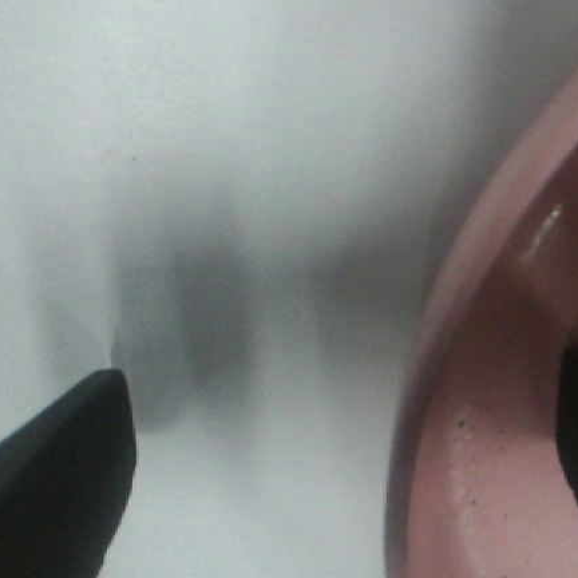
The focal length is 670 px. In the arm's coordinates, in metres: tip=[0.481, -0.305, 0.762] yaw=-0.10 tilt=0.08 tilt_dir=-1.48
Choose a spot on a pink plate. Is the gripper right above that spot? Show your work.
Pink plate: at (444, 312)
Where the gripper would land: (336, 385)
Gap right in the picture: about 0.018 m
Gap up in the picture: about 0.020 m
Picture right, in the arm's axes = (cos(yaw), sin(yaw)) = (cos(-0.10), sin(-0.10)) = (0.995, -0.100)
Picture up, in the arm's axes = (-sin(yaw), cos(yaw)) = (0.100, 0.995)
Move = gap right * picture right + gap up * picture up = 0.018 * (0.995, -0.100) + 0.020 * (0.100, 0.995) = (0.020, 0.018) m
New position = tip + move = (0.481, -0.305) + (0.020, 0.018) = (0.501, -0.287) m
Distance to move = sqrt(0.020^2 + 0.018^2) = 0.027 m
Lined up (within 0.02 m)? 0.027 >= 0.02, so no
